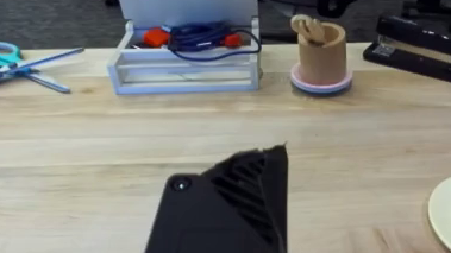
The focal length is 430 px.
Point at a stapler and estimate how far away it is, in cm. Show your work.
Pixel: (436, 51)
Opposite edges: (431, 76), (442, 33)
Span in pixels = sqrt((442 - 431)^2 + (76 - 33)^2) = 44 px
Physical span: about 5.6 cm
Depth = focal length * physical span / span in pixels = 430 * 5.6 / 44 = 54.7 cm
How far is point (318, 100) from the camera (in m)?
0.54
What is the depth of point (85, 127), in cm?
49.7
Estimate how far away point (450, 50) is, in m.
0.55
